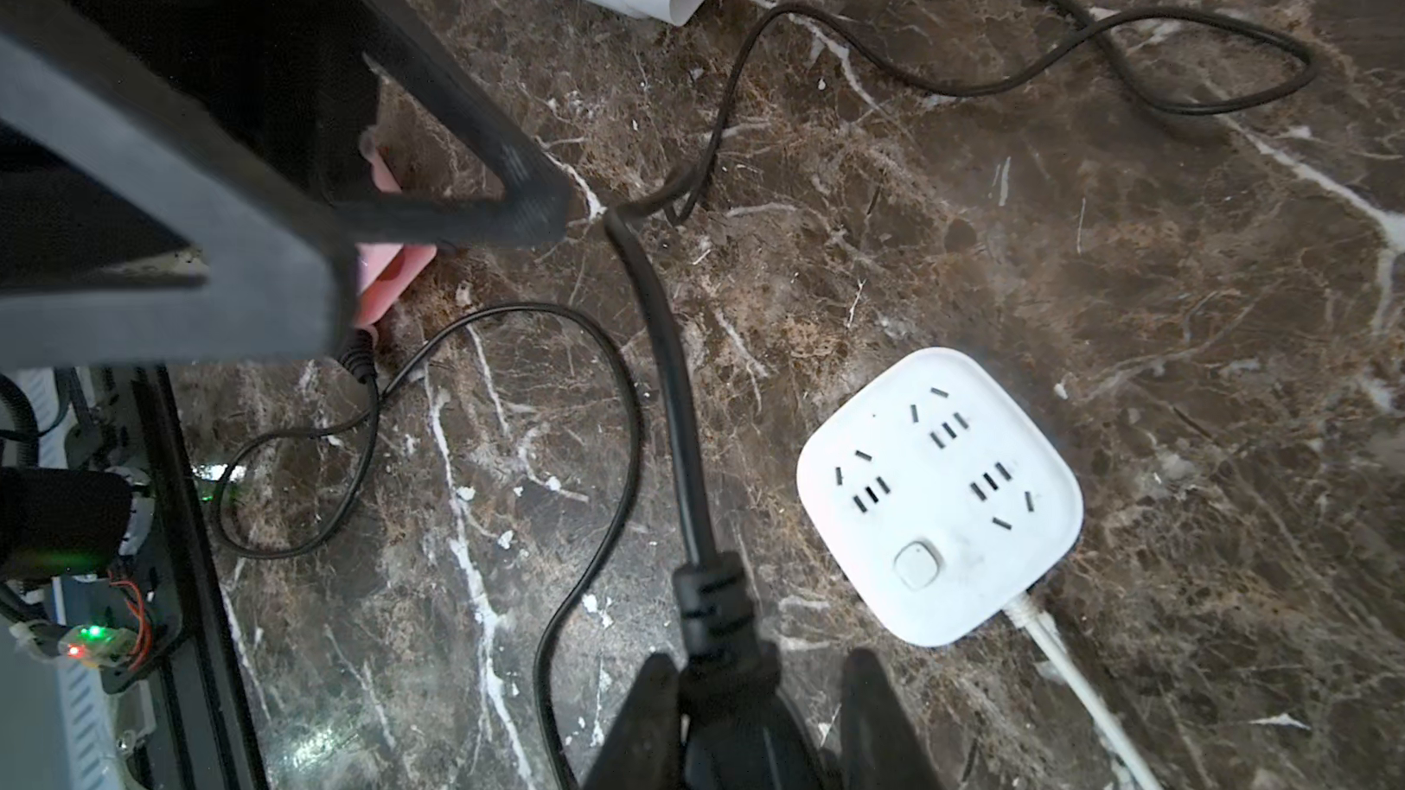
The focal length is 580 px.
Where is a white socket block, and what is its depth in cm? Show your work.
Location: (938, 491)
Edges: (843, 570), (1030, 420)
Apparent size = √((1030 - 843)² + (570 - 420)²) = 240 px
Actual size ≈ 9.7 cm
Distance = focal length · actual size / apparent size = 580 · 9.7 / 240 = 23.4 cm
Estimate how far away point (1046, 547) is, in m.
0.23
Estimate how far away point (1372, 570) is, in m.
0.22
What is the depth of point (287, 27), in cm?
13.0
